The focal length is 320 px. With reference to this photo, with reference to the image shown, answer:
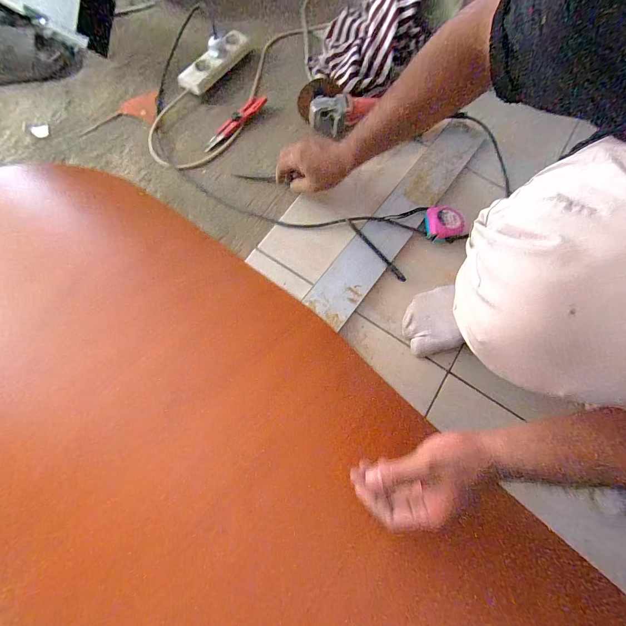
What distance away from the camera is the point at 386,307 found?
0.553 metres

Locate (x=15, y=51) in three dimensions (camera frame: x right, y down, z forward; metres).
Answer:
(-0.630, -0.555, 0.675)

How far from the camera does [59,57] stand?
0.689 m

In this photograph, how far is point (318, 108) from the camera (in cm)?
60.5

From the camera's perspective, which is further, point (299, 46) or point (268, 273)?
point (299, 46)

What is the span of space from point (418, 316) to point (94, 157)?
2.306 feet

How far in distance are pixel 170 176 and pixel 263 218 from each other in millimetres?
209

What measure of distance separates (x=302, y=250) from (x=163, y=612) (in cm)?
52.3

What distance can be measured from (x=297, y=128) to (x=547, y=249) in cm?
66.2

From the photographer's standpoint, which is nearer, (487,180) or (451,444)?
(451,444)

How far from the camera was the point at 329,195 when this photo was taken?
60.9cm

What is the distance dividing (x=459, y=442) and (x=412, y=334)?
23.6 cm

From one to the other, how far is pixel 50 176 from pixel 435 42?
0.565m

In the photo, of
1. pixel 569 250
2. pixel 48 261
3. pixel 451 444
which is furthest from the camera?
pixel 48 261

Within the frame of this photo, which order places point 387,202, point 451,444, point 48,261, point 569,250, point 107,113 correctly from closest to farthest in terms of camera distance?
point 569,250 < point 451,444 < point 48,261 < point 387,202 < point 107,113

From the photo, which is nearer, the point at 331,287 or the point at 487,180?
the point at 331,287

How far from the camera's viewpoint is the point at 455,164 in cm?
63.5

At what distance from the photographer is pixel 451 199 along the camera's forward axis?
61.4 cm

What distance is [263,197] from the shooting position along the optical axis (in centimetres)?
62.8

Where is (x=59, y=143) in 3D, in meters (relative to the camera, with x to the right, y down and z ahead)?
(-0.515, -0.343, 0.645)

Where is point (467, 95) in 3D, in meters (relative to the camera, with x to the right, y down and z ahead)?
(0.198, -0.279, 0.407)

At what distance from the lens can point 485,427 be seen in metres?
0.488

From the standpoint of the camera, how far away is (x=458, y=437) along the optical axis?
0.314 metres
